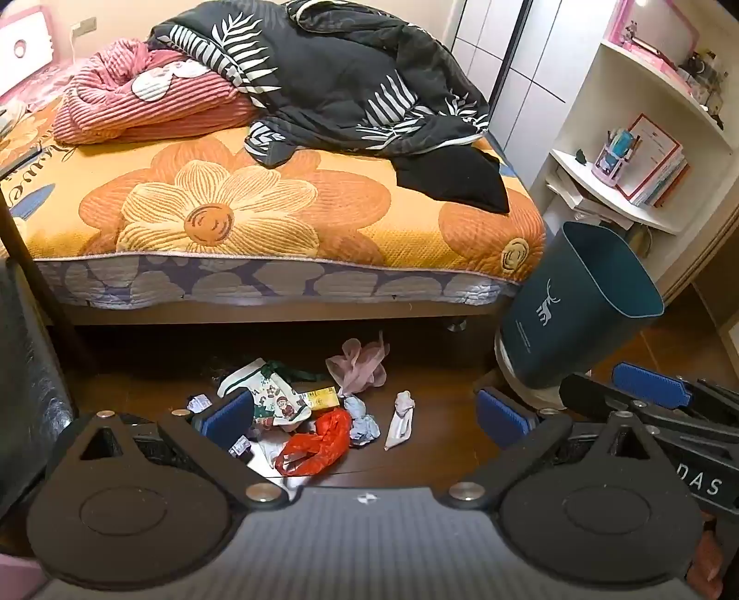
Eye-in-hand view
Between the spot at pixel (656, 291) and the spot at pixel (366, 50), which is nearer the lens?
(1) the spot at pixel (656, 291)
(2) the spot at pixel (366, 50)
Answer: 1
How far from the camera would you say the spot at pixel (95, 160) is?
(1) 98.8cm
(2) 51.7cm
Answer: 2
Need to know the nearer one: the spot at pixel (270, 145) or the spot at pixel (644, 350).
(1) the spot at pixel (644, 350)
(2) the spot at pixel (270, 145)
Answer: 2
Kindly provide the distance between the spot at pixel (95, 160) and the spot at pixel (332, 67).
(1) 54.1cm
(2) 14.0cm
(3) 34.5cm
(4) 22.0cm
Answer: 1
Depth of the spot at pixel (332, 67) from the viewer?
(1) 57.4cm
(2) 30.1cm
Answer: 1
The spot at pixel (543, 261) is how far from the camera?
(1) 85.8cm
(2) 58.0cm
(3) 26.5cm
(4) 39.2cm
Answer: 2
